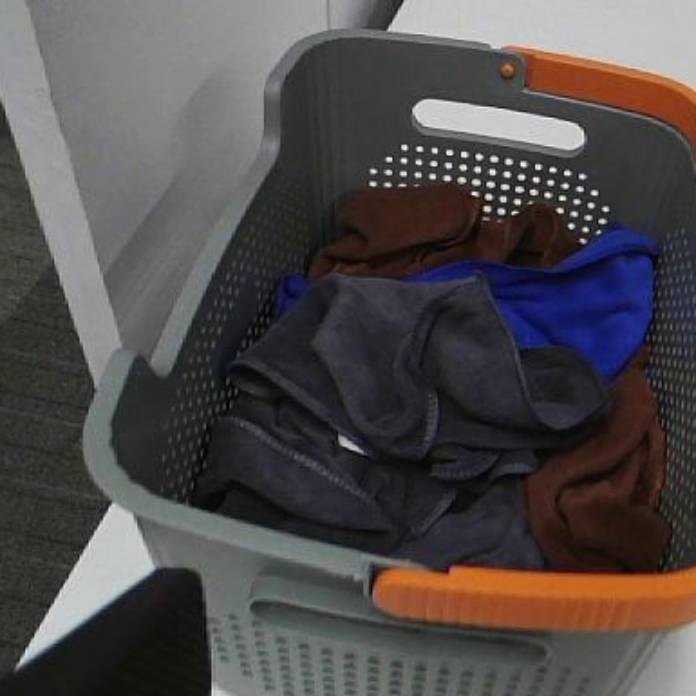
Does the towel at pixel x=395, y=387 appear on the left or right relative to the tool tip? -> Left
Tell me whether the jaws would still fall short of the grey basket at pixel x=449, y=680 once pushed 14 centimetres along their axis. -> Yes
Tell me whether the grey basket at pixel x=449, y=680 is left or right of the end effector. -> Left
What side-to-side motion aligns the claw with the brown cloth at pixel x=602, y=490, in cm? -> Right by 6.5 centimetres
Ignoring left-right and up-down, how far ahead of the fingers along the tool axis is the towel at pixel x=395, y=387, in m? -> 0.370 metres
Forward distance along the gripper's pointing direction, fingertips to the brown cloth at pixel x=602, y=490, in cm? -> 30.0 centimetres
